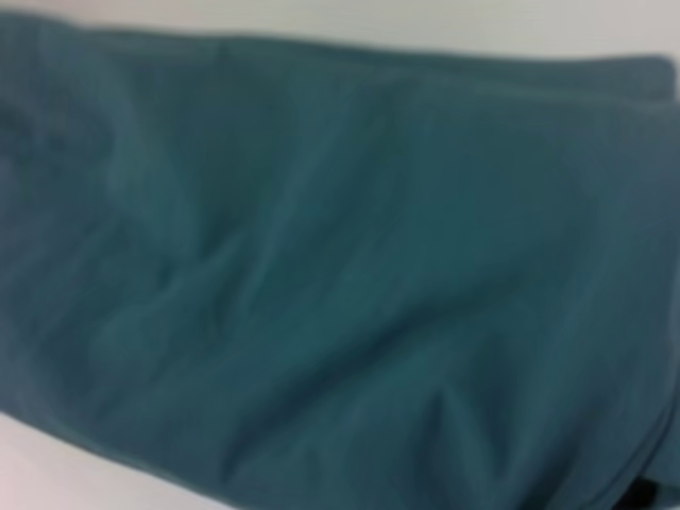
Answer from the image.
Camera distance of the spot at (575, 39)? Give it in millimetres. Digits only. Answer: 302
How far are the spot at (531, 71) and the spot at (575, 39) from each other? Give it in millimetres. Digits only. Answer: 26
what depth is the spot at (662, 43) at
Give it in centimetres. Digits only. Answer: 29.1
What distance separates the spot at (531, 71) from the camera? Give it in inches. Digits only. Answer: 11.8
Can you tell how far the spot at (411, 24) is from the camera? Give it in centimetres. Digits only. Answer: 32.7
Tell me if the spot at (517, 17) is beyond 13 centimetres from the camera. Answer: Yes.
